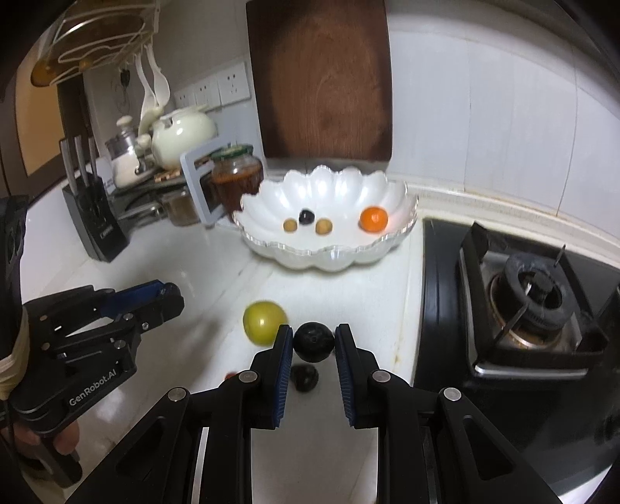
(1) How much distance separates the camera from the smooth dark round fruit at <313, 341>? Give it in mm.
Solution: 122 mm
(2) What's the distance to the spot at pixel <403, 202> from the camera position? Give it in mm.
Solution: 360 mm
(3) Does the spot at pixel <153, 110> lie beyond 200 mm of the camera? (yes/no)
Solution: yes
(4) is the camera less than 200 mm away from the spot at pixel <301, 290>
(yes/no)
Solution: no
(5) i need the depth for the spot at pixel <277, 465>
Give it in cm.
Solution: 14.9 cm
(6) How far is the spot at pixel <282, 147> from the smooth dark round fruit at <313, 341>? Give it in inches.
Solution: 17.3 in
